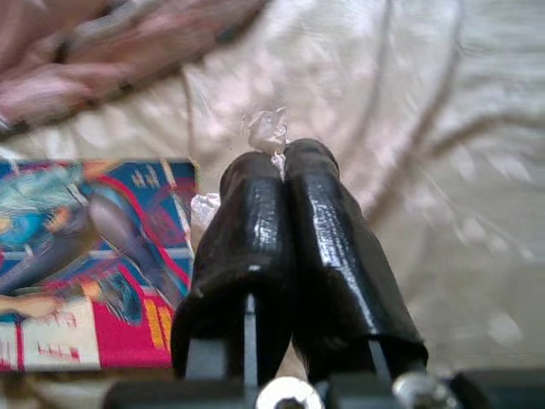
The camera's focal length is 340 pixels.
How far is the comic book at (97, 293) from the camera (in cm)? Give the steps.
Real span ≈ 14.1 cm
Endpoints: (97, 160), (97, 368)
Span in pixels = 368 - 160 = 208 px
Distance from the camera = focal length × real span / span in pixels = 340 × 14.1 / 208 = 23.0 cm
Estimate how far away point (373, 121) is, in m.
0.309
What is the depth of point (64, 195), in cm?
23.8
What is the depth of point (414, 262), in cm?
25.8
